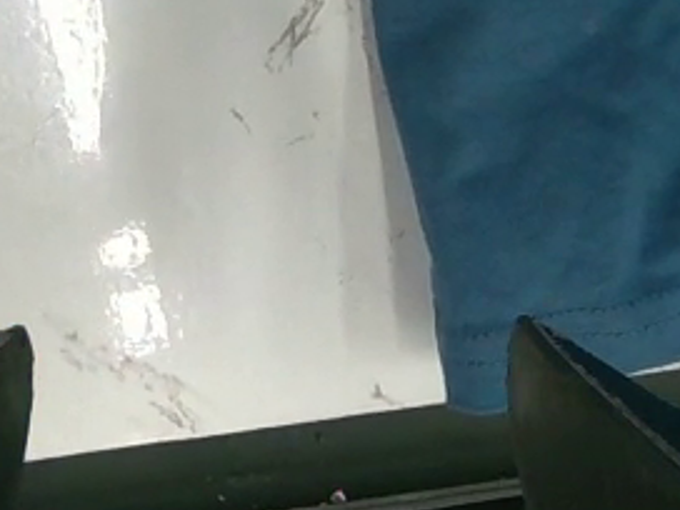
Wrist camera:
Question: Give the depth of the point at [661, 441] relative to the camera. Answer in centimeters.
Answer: The camera is 10.1 centimeters from the point at [661, 441].

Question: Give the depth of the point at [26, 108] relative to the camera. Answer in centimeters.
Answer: The camera is 21.4 centimeters from the point at [26, 108].

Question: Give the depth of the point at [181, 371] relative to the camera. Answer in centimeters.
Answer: The camera is 24.1 centimeters from the point at [181, 371].

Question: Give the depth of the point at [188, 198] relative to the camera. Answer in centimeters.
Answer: The camera is 22.5 centimeters from the point at [188, 198].

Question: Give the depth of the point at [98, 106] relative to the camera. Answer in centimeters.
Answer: The camera is 21.5 centimeters from the point at [98, 106].

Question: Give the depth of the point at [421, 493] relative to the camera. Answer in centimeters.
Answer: The camera is 26.5 centimeters from the point at [421, 493].

